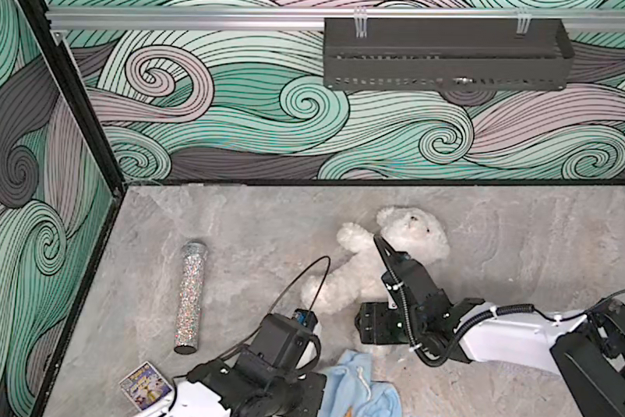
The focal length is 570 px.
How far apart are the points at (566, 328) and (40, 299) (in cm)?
87.9
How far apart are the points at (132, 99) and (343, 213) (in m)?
0.477
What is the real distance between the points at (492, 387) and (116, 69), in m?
0.890
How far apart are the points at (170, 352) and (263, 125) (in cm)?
49.7
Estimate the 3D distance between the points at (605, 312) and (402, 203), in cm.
68.7
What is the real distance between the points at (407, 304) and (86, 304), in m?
0.627
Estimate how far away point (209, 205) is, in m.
1.209
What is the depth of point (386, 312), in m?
0.888
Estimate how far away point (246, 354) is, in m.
0.675
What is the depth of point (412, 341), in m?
0.763
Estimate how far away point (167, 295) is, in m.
1.045
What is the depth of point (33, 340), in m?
0.970
